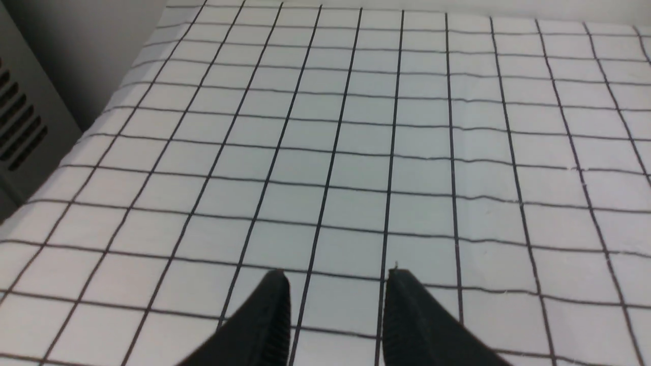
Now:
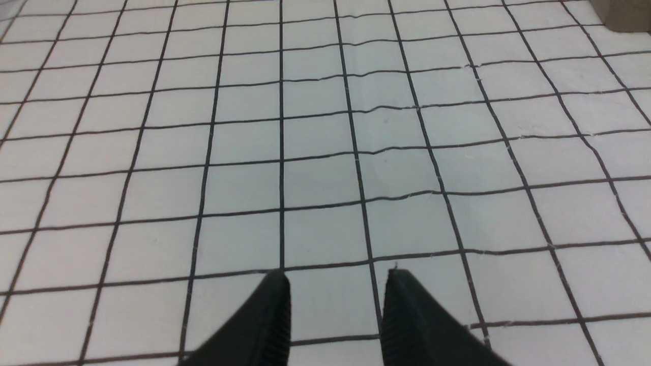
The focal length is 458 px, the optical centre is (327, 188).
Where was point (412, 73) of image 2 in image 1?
[518, 167]
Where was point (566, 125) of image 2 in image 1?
out of view
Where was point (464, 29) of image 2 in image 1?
[574, 129]
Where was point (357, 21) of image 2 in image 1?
[469, 105]
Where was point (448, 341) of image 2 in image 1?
on the gripper
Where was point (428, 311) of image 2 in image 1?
on the gripper
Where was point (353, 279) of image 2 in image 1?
hidden
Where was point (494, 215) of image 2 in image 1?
[585, 329]
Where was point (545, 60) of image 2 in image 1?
out of view
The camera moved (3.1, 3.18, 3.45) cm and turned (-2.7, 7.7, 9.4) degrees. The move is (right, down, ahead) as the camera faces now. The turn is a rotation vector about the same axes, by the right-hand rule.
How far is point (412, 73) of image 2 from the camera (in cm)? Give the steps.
In image 1: (518, 167)
Lens distortion: small
With the camera's turn undone = (518, 167) rotated by (2.7, -7.7, -9.4) degrees = (443, 122)
Disparity in y = 122 - 73 = 49 px
Pixels from centre = 122 - 188 = -66 px
Depth = (focal length * move down - pixels from centre * move ahead) / disparity = (458 * 3.18 - (-66) * 3.45) / 49 = (1456.44 - (-227.7)) / 49 = 1684.14 / 49 = 34.4 cm
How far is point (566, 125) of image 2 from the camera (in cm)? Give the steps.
In image 1: out of view, so can't triangulate
Estimated depth ~ 30.2 cm
